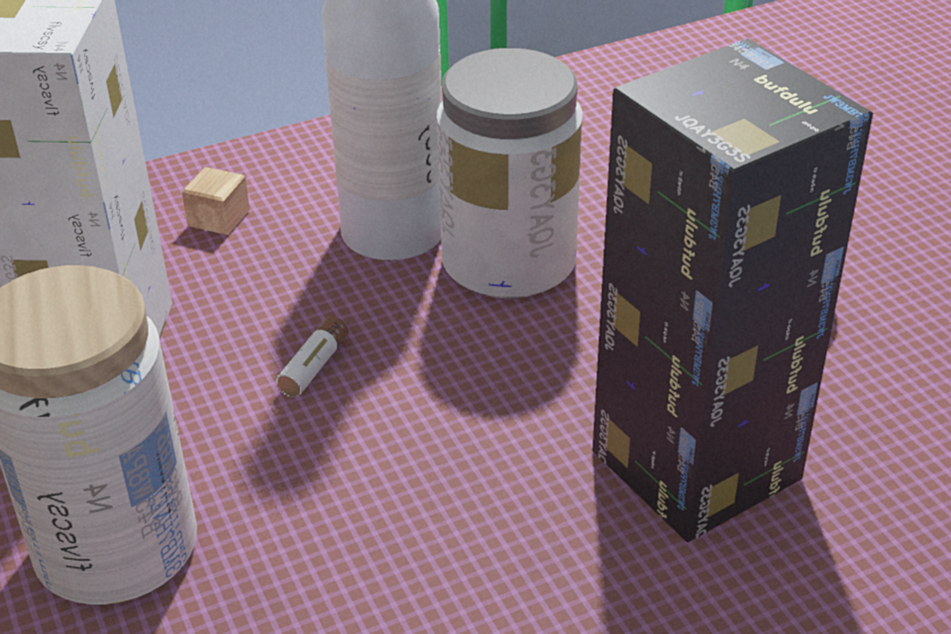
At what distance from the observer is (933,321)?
75.0cm

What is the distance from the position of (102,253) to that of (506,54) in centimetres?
23.0

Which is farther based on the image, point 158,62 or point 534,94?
point 158,62

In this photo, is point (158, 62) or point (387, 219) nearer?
point (387, 219)

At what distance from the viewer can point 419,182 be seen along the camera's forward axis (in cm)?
77.1

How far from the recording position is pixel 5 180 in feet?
2.100

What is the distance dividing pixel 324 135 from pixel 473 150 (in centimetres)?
21.4

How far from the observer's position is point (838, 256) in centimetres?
57.6

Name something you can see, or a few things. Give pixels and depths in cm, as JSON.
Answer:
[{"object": "cube", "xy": [216, 200], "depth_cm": 80.1}, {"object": "box", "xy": [721, 277], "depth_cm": 53.8}]

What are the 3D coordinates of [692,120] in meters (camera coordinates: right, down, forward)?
(0.081, -0.073, 0.532)

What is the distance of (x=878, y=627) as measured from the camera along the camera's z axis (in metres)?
0.598

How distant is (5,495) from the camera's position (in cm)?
66.2

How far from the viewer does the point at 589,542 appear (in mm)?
636

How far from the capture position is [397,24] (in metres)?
0.708

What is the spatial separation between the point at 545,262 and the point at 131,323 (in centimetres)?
26.9

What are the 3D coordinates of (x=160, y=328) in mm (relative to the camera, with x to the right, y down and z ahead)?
(-165, 6, 747)

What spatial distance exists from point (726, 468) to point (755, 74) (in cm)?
17.1

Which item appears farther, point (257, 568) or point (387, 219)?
point (387, 219)
